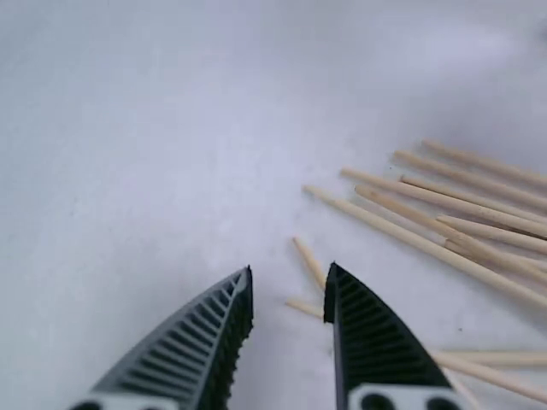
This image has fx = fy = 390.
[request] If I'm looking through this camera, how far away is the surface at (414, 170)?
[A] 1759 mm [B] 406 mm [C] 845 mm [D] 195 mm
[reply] D
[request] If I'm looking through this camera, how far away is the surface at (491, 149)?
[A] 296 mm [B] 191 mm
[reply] B
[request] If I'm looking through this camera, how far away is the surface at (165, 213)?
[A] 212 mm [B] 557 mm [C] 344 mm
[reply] A
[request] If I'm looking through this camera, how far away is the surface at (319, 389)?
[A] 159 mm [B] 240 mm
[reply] A
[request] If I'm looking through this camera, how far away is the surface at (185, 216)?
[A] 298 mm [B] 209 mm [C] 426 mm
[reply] B
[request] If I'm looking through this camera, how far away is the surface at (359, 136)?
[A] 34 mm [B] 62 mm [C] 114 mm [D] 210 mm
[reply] D
